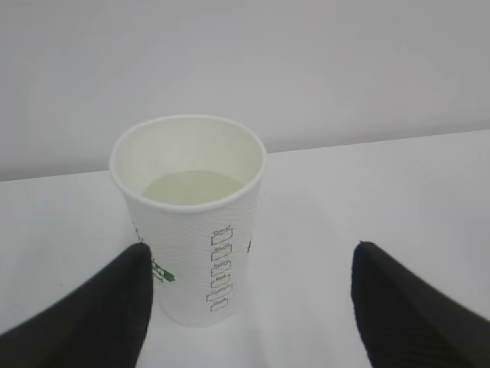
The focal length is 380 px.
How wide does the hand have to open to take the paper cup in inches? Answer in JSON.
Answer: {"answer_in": 2.6}
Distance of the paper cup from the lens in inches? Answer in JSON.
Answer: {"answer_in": 6.6}
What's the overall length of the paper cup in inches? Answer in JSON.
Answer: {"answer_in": 4.9}
